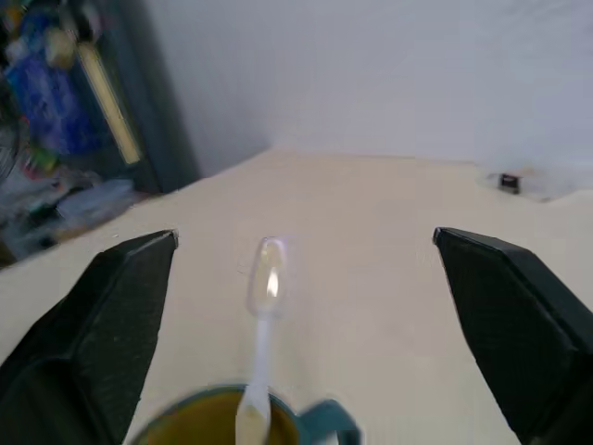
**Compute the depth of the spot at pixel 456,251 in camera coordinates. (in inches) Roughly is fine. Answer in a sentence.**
The spot at pixel 456,251 lies at roughly 4 inches from the camera.

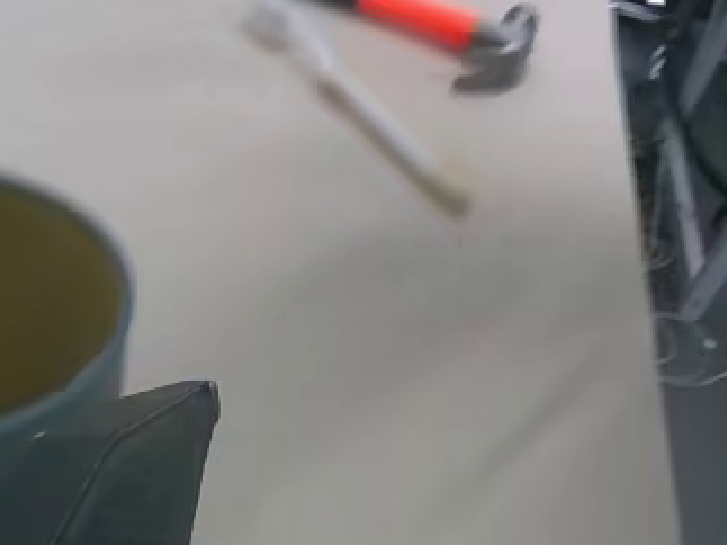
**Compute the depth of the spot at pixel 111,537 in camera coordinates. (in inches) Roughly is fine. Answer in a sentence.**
The spot at pixel 111,537 lies at roughly 3 inches from the camera.

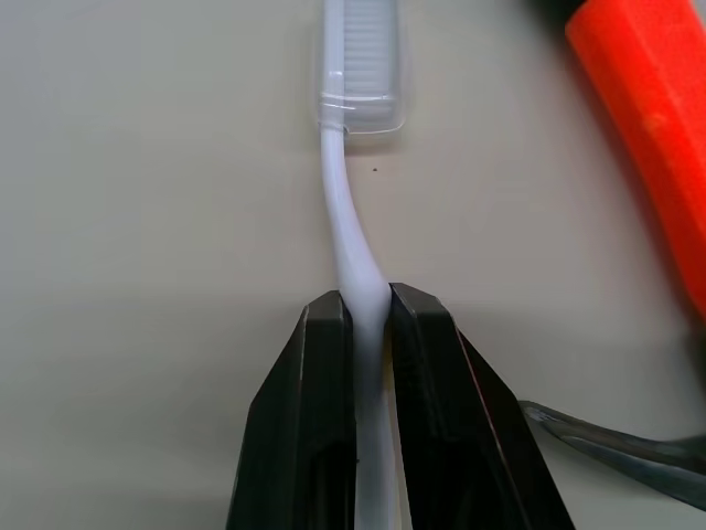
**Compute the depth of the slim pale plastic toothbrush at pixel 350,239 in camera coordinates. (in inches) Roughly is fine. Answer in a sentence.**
The slim pale plastic toothbrush at pixel 350,239 lies at roughly 4 inches from the camera.

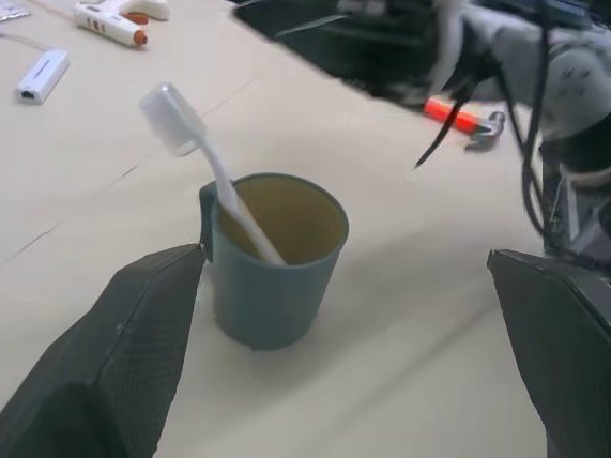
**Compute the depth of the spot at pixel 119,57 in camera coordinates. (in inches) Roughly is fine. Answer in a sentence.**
The spot at pixel 119,57 lies at roughly 23 inches from the camera.

